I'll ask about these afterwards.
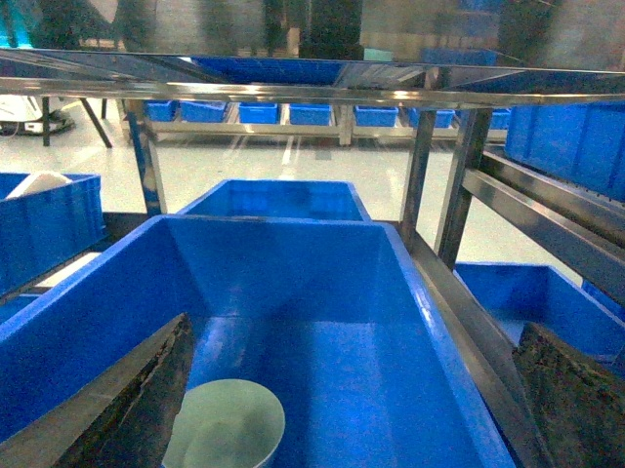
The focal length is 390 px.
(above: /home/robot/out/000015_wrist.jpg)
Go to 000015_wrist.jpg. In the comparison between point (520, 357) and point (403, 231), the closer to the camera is point (520, 357).
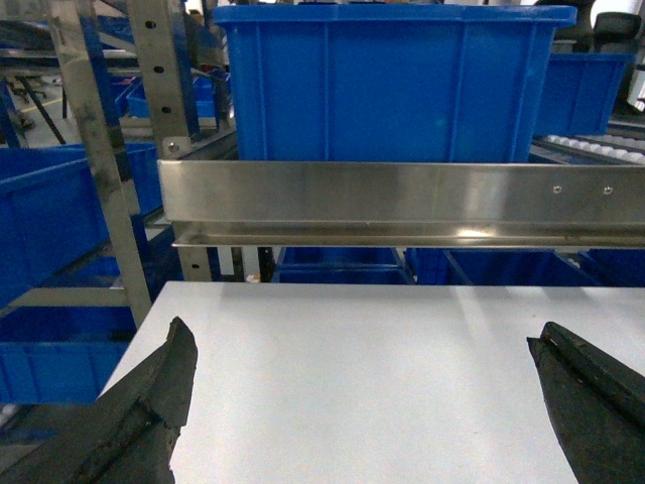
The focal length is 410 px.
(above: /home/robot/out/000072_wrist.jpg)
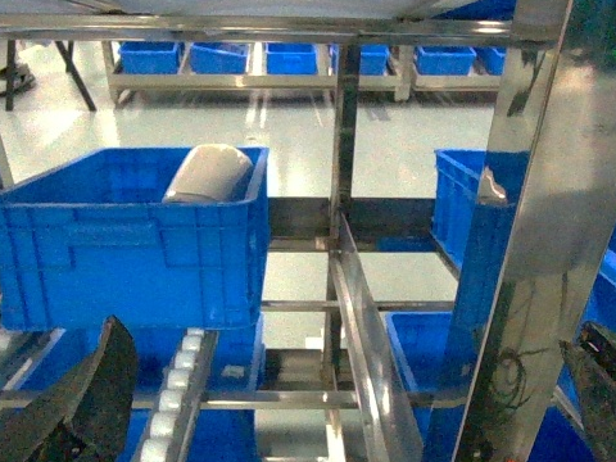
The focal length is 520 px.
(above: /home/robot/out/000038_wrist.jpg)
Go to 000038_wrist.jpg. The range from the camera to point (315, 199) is 1.037m.
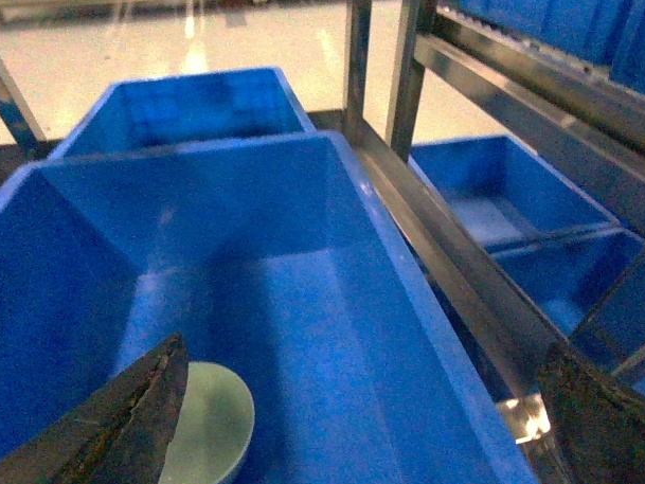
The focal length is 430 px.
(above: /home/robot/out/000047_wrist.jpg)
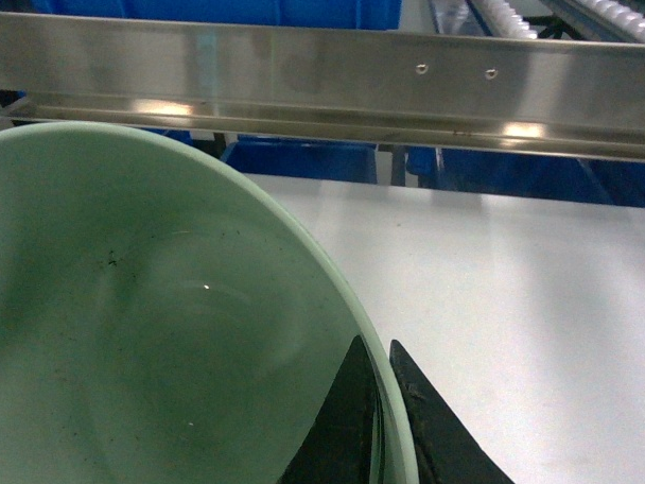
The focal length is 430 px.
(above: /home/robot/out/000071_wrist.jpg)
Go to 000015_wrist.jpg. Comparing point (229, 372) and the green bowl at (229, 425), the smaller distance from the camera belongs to the green bowl at (229, 425).
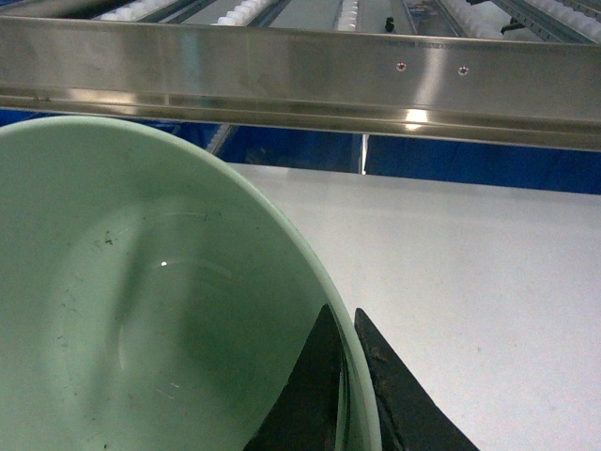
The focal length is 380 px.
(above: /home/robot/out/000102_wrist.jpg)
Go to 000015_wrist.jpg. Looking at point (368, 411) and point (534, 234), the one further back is point (534, 234).
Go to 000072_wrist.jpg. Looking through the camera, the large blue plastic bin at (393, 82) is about 0.418m away.
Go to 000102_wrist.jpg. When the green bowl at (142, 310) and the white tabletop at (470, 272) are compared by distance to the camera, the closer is the green bowl.
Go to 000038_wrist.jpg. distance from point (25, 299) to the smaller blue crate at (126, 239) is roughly 0.151m
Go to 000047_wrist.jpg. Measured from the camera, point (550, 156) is 0.495m away.
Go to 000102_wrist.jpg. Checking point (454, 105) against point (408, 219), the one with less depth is point (454, 105).
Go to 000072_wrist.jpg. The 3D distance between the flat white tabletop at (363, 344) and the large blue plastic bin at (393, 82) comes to 0.284m.
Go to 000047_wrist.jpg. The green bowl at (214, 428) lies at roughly 0.385m from the camera.
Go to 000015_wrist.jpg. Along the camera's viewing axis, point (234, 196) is 1.027m out.
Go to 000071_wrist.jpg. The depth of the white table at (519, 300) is 0.395m.
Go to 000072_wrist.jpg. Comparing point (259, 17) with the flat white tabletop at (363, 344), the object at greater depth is the flat white tabletop at (363, 344).
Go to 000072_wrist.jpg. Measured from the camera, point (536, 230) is 0.481m away.
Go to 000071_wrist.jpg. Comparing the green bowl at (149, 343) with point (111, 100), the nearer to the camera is the green bowl at (149, 343).
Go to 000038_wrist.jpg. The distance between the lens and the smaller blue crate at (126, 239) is 0.591m.
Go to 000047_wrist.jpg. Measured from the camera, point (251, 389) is 0.424m away.
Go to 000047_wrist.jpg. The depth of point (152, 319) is 0.512m.
